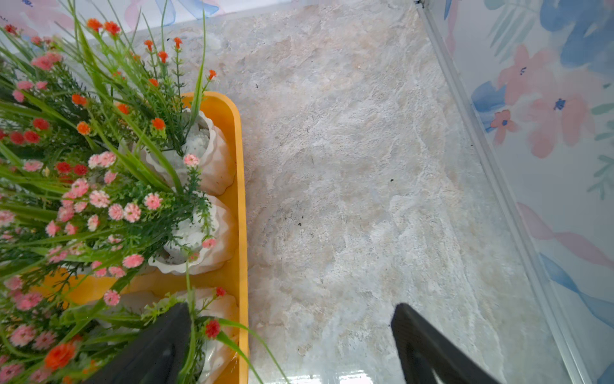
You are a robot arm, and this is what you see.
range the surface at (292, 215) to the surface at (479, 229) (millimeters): 267
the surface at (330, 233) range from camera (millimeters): 311
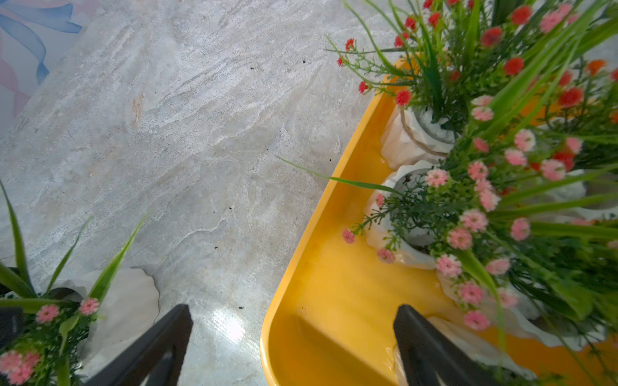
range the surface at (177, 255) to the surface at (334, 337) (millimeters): 217
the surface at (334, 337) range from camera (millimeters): 247
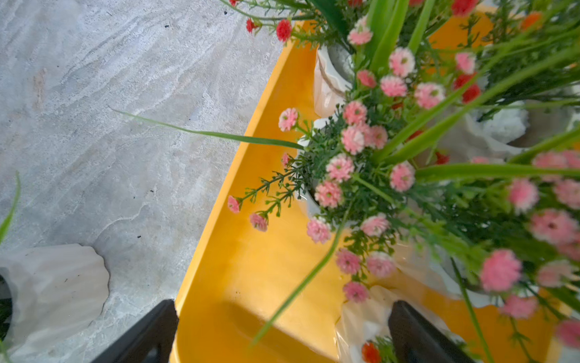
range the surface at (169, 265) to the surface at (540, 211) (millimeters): 292
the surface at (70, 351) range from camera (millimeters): 241
